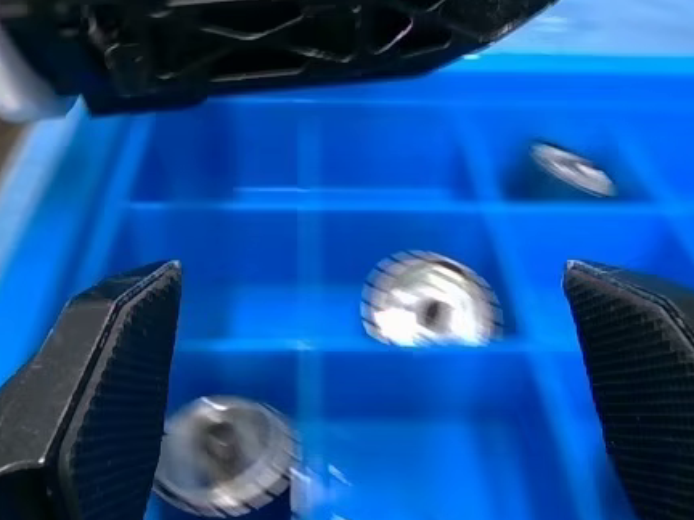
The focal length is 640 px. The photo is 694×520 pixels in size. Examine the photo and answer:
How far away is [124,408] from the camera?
0.242ft

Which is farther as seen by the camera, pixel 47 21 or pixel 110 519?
pixel 47 21

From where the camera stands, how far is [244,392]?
0.15 metres

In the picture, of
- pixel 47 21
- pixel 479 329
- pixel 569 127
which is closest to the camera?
pixel 47 21

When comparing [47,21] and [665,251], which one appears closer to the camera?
[47,21]

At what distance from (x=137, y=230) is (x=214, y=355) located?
0.05m

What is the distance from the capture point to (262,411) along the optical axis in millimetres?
146

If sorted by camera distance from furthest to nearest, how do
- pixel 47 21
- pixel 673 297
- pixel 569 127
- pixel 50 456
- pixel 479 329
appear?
pixel 569 127 > pixel 479 329 > pixel 47 21 > pixel 673 297 > pixel 50 456

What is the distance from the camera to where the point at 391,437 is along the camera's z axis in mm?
167

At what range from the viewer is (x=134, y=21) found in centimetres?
10.3

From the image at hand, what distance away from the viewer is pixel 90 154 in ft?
0.56

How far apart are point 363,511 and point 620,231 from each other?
0.11 metres

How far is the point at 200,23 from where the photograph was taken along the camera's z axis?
10.2 centimetres

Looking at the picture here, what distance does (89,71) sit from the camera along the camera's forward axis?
0.11m

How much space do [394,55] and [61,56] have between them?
61 mm

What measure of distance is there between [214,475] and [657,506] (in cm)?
8.6

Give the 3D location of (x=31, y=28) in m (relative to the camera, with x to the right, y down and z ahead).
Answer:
(-0.057, -0.042, 0.107)

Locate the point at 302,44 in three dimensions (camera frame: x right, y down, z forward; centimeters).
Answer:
(-0.8, -3.7, 10.6)

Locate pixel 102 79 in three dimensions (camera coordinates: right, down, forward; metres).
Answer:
(-0.046, -0.034, 0.115)

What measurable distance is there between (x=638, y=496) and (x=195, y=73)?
0.308 feet

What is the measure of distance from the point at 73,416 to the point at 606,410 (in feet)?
0.24

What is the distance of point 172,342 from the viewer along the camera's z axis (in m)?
0.10

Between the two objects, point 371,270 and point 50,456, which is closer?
point 50,456
